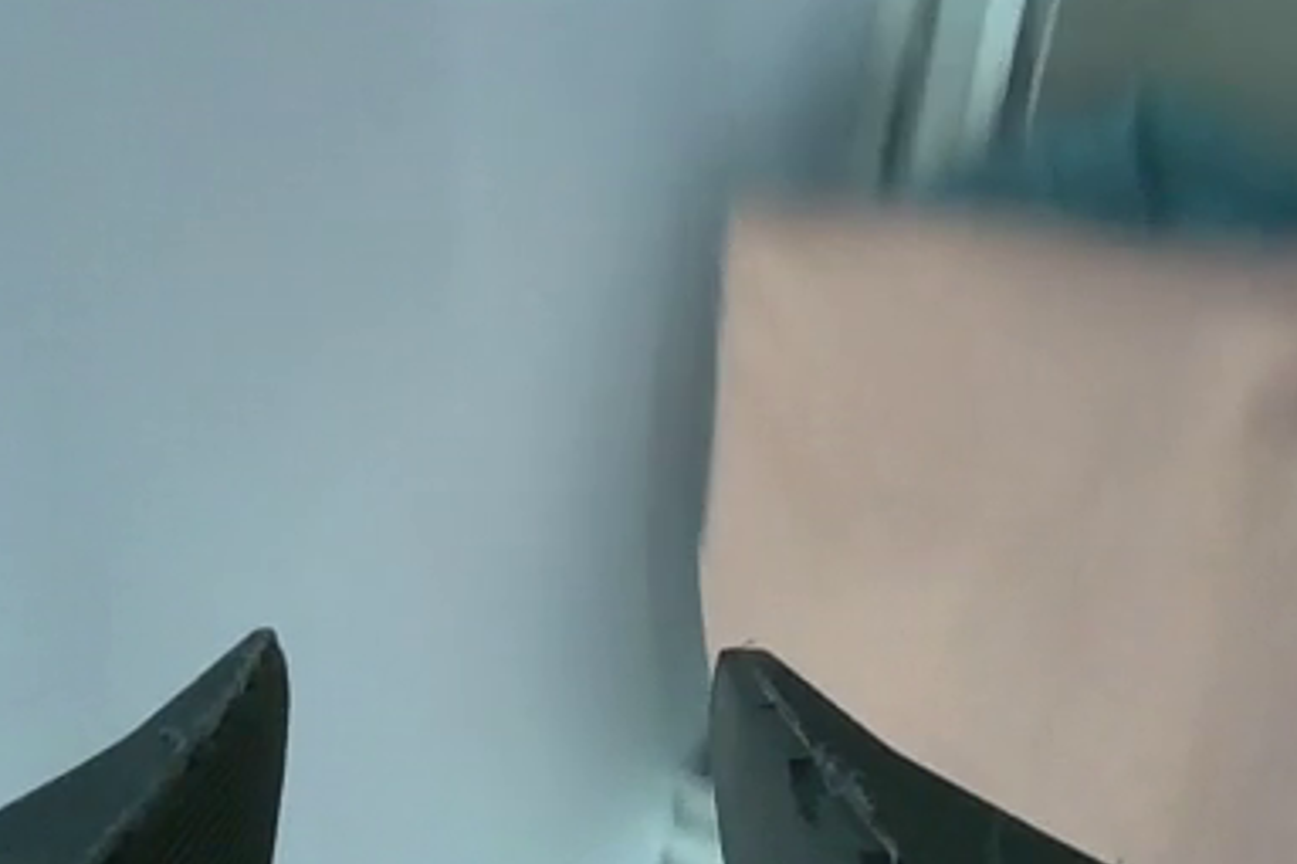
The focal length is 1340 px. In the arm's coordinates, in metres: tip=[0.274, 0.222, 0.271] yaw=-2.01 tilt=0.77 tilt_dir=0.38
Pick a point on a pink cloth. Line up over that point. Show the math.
Pink cloth: pixel (1210, 557)
Where the gripper would land: (1035, 307)
Error right in the image ~ 0.046 m
Error up in the image ~ -0.053 m
Image right, in the arm's axes = (cos(yaw), sin(yaw)) = (cos(-2.01), sin(-2.01)) = (-0.425, -0.905)
Image up, in the arm's axes = (-sin(yaw), cos(yaw)) = (0.905, -0.425)
Move = error right * image right + error up * image up = 0.046 * (-0.425, -0.905) + (-0.053) * (0.905, -0.425) = (-0.068, -0.019) m
New position = tip + move = (0.274, 0.222) + (-0.068, -0.019) = (0.206, 0.203) m
Distance to move = sqrt((-0.068)**2 + (-0.019)**2) = 0.071 m
Lined up before the move (within 0.02 m)? 0.071 >= 0.02, so no
